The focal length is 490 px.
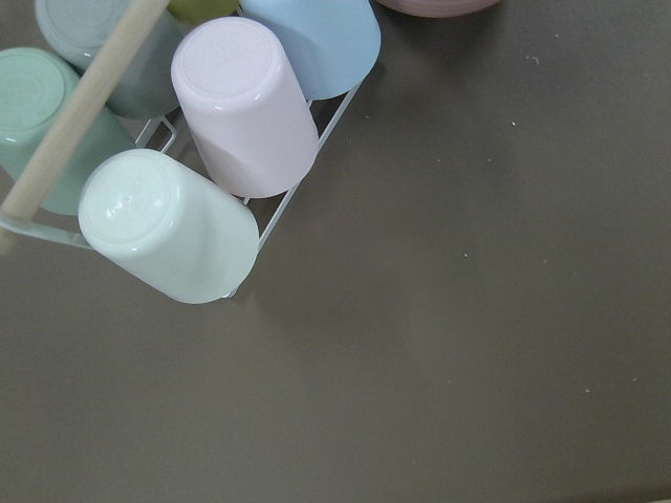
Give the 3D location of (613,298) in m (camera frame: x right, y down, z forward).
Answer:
(0.209, 0.033, 0.367)

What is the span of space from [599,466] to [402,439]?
0.145m

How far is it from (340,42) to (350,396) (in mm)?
251

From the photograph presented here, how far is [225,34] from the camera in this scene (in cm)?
24.1

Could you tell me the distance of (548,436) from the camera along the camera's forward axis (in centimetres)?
36.2

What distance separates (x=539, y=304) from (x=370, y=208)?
148 millimetres

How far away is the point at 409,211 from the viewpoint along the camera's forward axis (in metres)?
0.385

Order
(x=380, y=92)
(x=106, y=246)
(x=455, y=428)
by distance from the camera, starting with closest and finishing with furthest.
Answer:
(x=106, y=246)
(x=455, y=428)
(x=380, y=92)

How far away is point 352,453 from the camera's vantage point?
1.221 feet

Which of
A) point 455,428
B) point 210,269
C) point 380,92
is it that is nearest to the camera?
point 210,269

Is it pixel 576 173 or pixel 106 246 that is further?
pixel 576 173

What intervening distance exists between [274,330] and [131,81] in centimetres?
20.3

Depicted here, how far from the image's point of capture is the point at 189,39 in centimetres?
24.3

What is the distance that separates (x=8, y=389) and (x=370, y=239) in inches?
12.59

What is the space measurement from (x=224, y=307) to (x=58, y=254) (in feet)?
0.488

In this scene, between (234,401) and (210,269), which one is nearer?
(210,269)

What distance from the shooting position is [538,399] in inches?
14.37

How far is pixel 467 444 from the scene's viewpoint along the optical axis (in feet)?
1.202

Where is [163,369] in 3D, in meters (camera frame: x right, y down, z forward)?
(-0.138, 0.092, 0.389)

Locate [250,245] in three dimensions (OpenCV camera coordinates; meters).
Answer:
(-0.052, -0.005, 0.294)

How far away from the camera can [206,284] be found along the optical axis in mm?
280

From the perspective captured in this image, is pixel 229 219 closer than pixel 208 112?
No

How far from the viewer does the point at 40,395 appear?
0.395 meters
